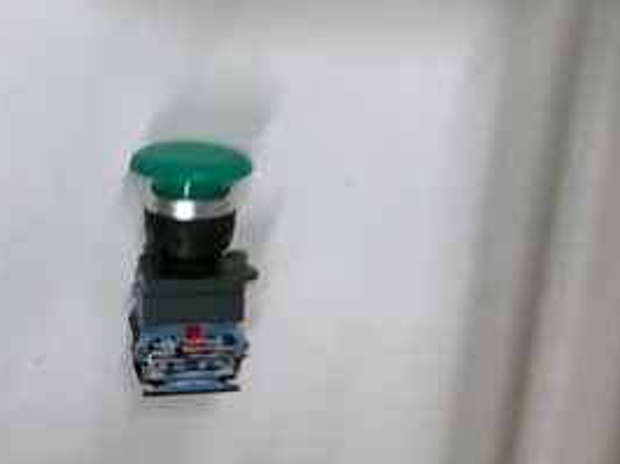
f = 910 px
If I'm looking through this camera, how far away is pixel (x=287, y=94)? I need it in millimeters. 311 millimeters
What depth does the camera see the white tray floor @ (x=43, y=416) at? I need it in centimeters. 31.3 centimeters
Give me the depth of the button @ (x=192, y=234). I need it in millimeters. 278 millimeters
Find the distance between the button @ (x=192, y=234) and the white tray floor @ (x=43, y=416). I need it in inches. 3.6 inches
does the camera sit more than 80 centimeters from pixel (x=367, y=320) No
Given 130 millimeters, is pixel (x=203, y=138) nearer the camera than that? No
